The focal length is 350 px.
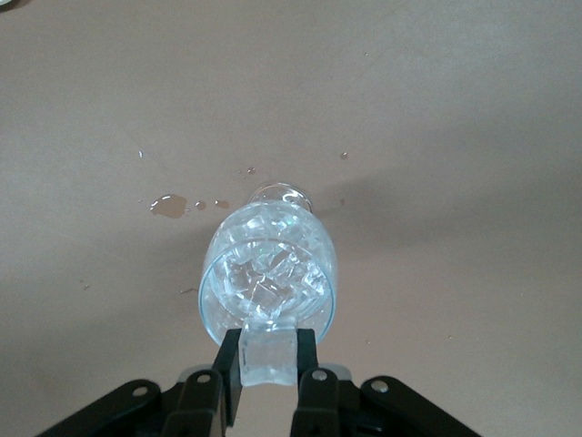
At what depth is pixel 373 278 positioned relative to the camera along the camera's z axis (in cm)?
36.8

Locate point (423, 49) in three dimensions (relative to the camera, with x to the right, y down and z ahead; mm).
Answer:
(120, -156, 321)

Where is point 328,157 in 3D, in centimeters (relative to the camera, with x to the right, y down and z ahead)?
(3.4, -6.1, 34.1)

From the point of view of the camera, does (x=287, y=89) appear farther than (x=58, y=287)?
No

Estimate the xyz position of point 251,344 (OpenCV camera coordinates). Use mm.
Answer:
(-17, 50, 142)

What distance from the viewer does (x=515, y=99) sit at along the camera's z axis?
13.01 inches

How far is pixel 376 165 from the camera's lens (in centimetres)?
34.3

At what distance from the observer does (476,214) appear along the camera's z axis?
13.93 inches

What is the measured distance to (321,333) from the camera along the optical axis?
18.4 cm

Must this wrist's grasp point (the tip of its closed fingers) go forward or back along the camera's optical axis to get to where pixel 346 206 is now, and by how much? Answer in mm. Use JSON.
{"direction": "forward", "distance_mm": 188}

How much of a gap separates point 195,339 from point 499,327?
33.2cm

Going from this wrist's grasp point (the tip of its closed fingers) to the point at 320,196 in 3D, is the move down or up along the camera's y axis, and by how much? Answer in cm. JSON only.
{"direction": "up", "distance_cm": 8.3}

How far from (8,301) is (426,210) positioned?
1.472 feet

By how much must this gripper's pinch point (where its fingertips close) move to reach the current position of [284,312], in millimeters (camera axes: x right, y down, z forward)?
(6, -12, 18)

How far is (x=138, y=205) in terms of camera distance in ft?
1.149

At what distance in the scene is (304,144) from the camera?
338 mm

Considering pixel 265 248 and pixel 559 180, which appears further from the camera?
pixel 559 180

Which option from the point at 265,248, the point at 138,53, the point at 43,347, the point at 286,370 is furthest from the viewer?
the point at 43,347

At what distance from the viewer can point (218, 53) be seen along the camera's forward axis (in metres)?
0.321

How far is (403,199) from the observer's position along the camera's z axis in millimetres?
350

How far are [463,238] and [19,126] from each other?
1.478ft

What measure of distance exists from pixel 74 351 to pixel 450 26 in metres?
0.506

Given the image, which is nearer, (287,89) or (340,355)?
(287,89)

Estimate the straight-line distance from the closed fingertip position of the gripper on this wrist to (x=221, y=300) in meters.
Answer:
0.036

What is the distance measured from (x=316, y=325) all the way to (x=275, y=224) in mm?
57

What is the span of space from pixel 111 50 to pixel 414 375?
1.489ft

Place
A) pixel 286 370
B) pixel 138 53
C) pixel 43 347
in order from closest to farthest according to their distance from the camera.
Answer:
pixel 286 370 < pixel 138 53 < pixel 43 347
